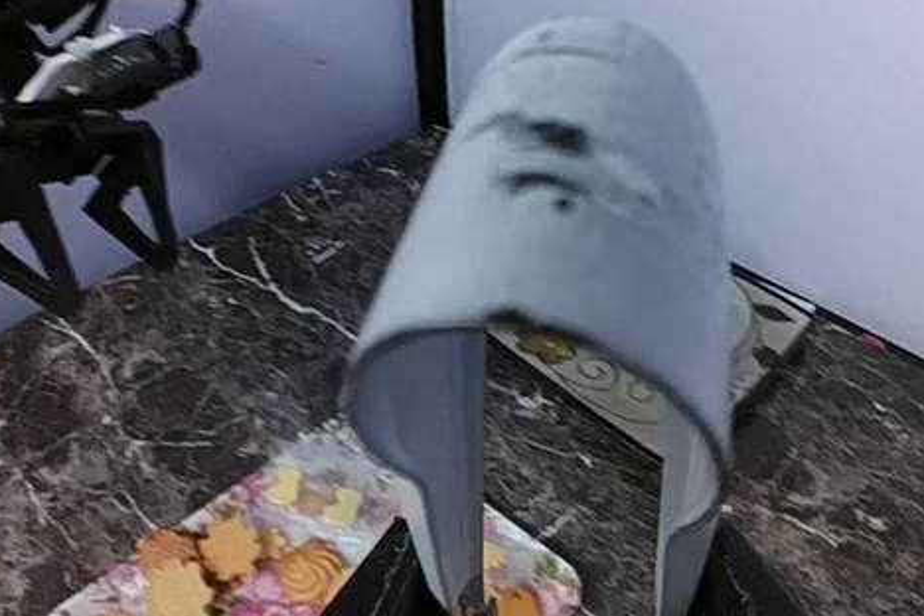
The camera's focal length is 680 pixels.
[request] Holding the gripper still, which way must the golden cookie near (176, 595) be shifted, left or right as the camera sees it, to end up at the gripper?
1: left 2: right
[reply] 2
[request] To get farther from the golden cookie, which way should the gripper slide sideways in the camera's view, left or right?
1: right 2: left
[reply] 1
